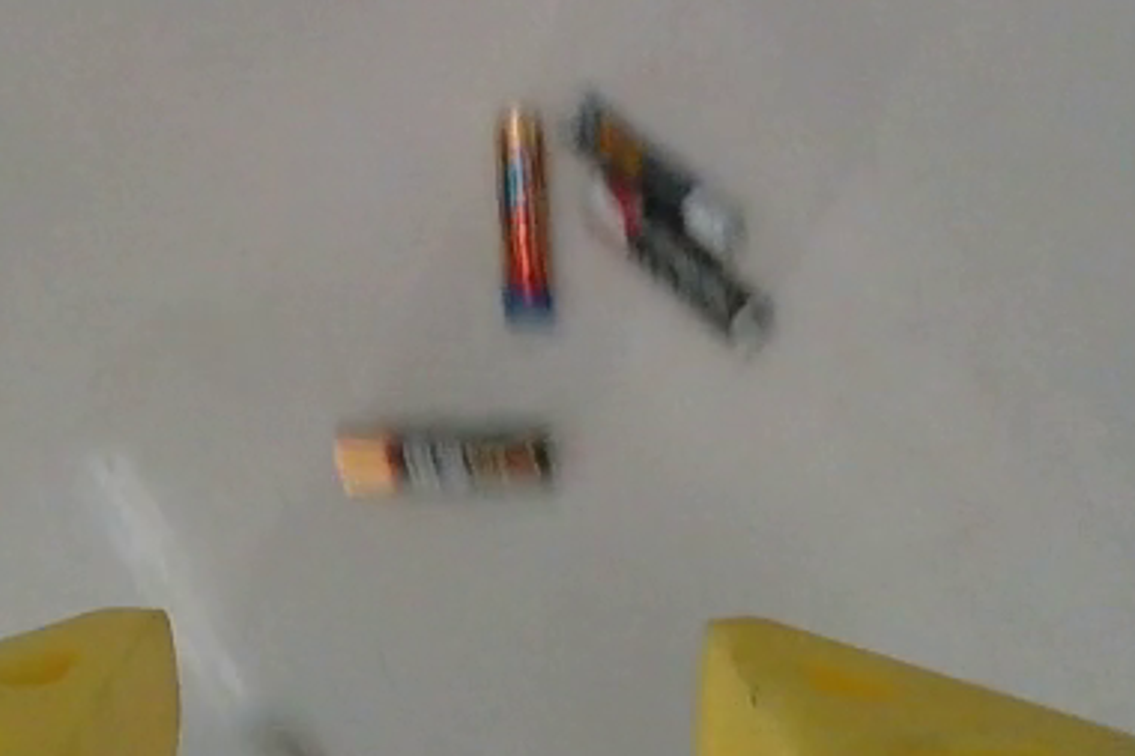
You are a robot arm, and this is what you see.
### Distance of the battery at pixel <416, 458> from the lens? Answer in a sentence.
The battery at pixel <416, 458> is at a depth of 23.7 cm.

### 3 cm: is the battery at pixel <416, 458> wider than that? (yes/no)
no

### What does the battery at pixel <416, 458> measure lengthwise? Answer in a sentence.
The real-world length of the battery at pixel <416, 458> comes to approximately 4.4 cm.

